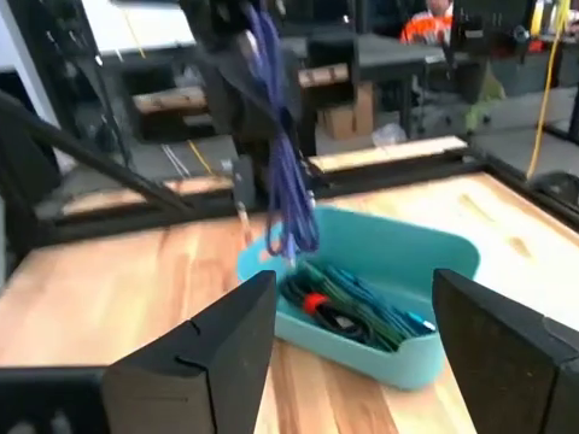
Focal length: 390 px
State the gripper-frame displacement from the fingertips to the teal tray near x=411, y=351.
Right: 0.053 m, then down: 0.134 m, then forward: 0.134 m.
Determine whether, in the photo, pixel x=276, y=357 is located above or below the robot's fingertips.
Below.
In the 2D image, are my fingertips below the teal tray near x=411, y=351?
No.
